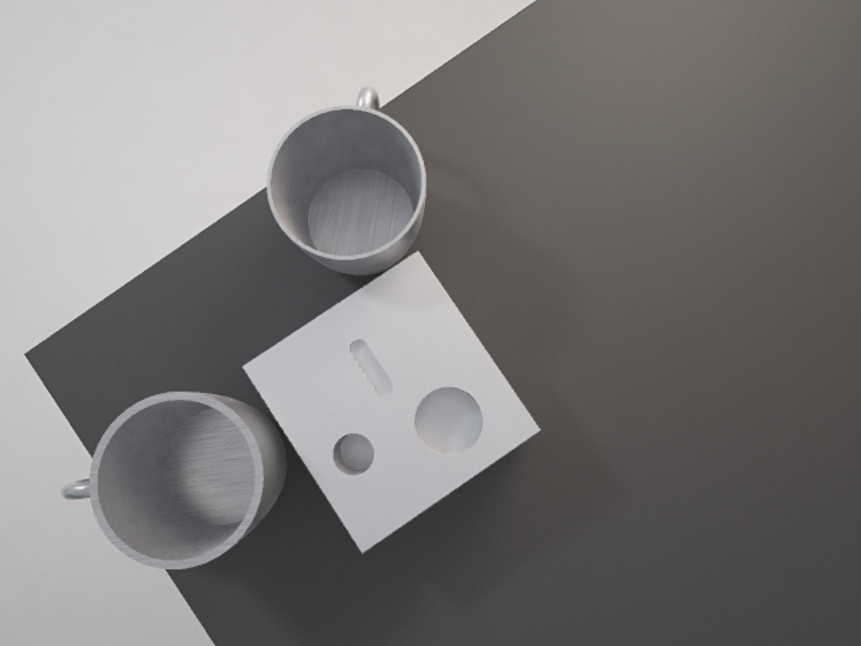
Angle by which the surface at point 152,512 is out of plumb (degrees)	4
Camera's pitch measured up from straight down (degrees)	7
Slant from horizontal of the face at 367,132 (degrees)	87
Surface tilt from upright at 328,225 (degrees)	90
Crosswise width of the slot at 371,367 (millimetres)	11
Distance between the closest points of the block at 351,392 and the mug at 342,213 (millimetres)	5
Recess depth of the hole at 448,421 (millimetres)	19
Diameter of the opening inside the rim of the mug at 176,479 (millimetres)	88
